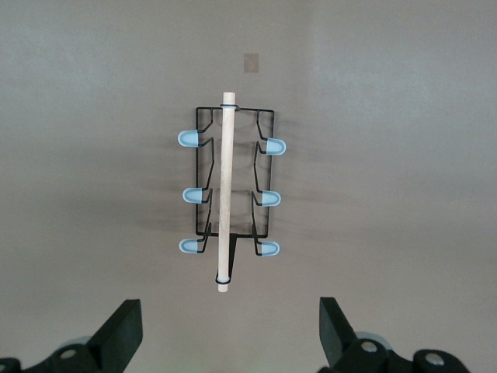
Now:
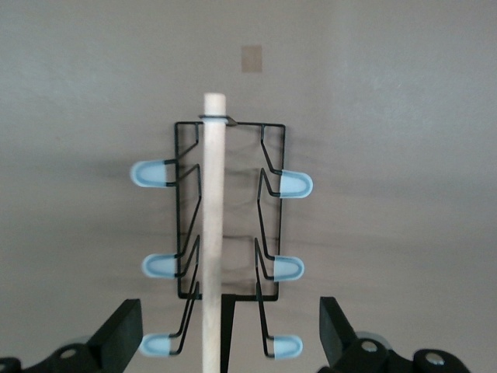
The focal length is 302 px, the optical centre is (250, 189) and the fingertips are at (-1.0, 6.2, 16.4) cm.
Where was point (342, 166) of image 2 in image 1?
[314, 141]
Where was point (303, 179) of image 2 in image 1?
[280, 143]
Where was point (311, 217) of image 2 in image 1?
[291, 177]
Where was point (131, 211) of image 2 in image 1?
[163, 172]
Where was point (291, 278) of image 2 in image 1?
[272, 205]
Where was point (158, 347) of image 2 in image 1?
[191, 248]
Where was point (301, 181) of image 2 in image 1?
[279, 144]
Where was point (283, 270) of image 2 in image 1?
[267, 200]
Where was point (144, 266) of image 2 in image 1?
[183, 195]
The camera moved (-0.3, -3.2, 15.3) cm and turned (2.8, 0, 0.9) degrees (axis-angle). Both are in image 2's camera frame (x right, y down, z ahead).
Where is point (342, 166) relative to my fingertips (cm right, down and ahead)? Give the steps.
Match in image 1: (314, 141)
Lens distortion: small
Without the rotation = (314, 141) rotated by (-2.8, 0, -0.9) degrees = (313, 155)
Disparity in x = 313 - 342 = -29 px
Pixels from centre = 313 - 250 = 63 px
Depth = (focal length * move right - pixels from centre * move ahead) / disparity = (302 * (-0.3) - 63 * 15.3) / (-29) = (-90.6 - 963.9) / (-29) = -1054.5 / (-29) = 36.4 cm
Right of the camera = (x - centre x) * depth / focal length = (342 - 250) * 36.4 / 302 = 11.1 cm
Down from the camera = (y - centre y) * depth / focal length = (166 - 189) * 36.4 / 302 = -2.8 cm
Offset = (right, down, depth) - fingertips = (11.1, -2.8, 36.4) - (-1.0, 6.2, 16.4) = (12.1, -9.0, 20.0) cm
Between the fingers? no
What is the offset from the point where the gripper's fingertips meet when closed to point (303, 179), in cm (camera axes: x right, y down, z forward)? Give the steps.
Match in image 1: (280, 143)
Lens distortion: small
Without the rotation = (280, 143) rotated by (-2.8, 0, -0.9) degrees = (279, 158)
Disparity in x = 279 - 303 = -24 px
Pixels from centre = 279 - 250 = 29 px
Depth = (focal length * move right - pixels from centre * move ahead) / disparity = (302 * (-0.3) - 29 * 15.3) / (-24) = (-90.6 - 443.7) / (-24) = -534.3 / (-24) = 22.3 cm
Right of the camera = (x - centre x) * depth / focal length = (303 - 250) * 22.3 / 302 = 3.9 cm
Down from the camera = (y - centre y) * depth / focal length = (179 - 189) * 22.3 / 302 = -0.7 cm
Offset = (right, down, depth) - fingertips = (3.9, -0.7, 22.3) - (-1.0, 6.2, 16.4) = (4.9, -6.9, 5.9) cm
Between the fingers? no
